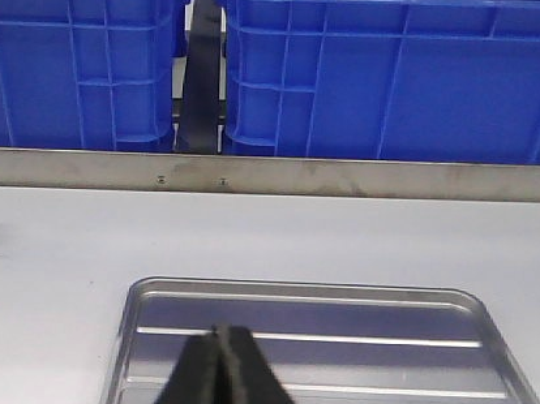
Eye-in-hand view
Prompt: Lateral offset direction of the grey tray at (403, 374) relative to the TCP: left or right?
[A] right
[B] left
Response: [A] right

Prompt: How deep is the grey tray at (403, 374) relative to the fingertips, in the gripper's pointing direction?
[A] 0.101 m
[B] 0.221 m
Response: [B] 0.221 m

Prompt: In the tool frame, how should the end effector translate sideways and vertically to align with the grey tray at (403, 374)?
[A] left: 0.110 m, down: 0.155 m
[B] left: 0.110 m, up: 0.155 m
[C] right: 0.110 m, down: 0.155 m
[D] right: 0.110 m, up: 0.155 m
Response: [C] right: 0.110 m, down: 0.155 m

